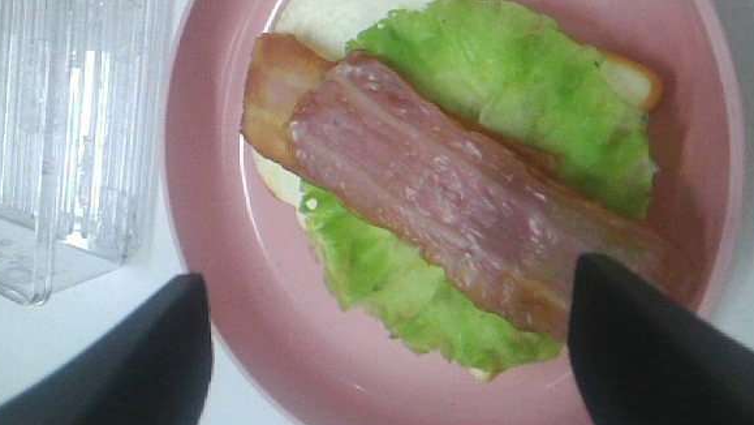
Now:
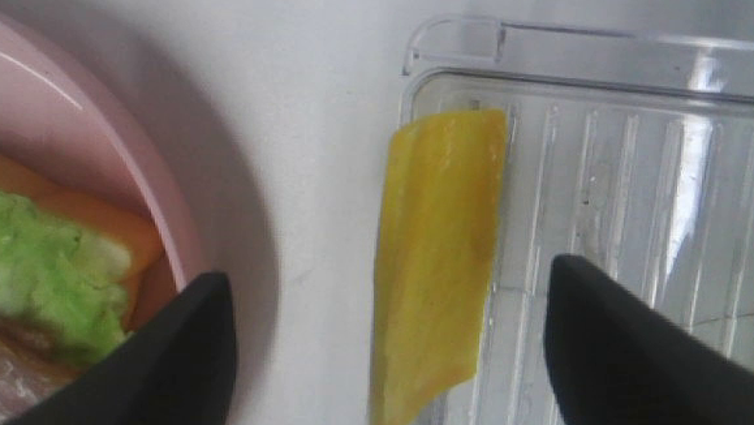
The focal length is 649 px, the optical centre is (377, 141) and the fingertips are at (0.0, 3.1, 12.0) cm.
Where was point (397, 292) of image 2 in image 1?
out of view
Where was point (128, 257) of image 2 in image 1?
[648, 85]
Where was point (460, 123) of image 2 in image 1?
out of view
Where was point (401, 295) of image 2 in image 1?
out of view
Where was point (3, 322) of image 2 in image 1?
[513, 142]
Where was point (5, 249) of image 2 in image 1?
[516, 77]
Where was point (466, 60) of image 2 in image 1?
out of view
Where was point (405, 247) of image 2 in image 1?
out of view
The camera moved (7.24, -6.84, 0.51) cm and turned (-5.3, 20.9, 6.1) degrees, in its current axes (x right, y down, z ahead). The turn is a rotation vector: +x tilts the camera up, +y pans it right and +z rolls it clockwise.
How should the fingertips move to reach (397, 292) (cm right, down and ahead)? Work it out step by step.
Same point in image 1: out of view, so can't triangulate
Depth by eye: about 14.3 cm
Right of the camera = (x - centre x) * depth / focal length = (397 - 377) * 14.3 / 649 = 0.4 cm
Down from the camera = (y - centre y) * depth / focal length = (292 - 141) * 14.3 / 649 = 3.3 cm
Offset = (right, down, depth) - fingertips = (0.4, 3.3, 14.3) - (0.0, 3.1, 12.0) = (0.4, 0.2, 2.3) cm
Is that point where the fingertips would close? no
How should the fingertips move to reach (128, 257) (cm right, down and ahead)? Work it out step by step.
Same point in image 1: (648, 85)
Lens distortion: small
Corrected for the turn = (648, 85) rotated by (5.3, -20.9, -6.1) degrees = (389, 15)
Parallax in x = 389 - 128 = 261 px
Pixels from centre = 389 - 377 = 12 px
Depth = (focal length * move right - pixels from centre * move ahead) / parallax = (649 * 7.24 - 12 * 0.51) / 261 = (4698.76 - 6.12) / 261 = 4692.64 / 261 = 18.0 cm
Right of the camera = (x - centre x) * depth / focal length = (128 - 377) * 18.0 / 649 = -6.9 cm
Down from the camera = (y - centre y) * depth / focal length = (257 - 141) * 18.0 / 649 = 3.2 cm
Offset = (right, down, depth) - fingertips = (-6.9, 3.2, 18.0) - (0.0, 3.1, 12.0) = (-6.9, 0.1, 6.0) cm
Is that point where the fingertips would close? no
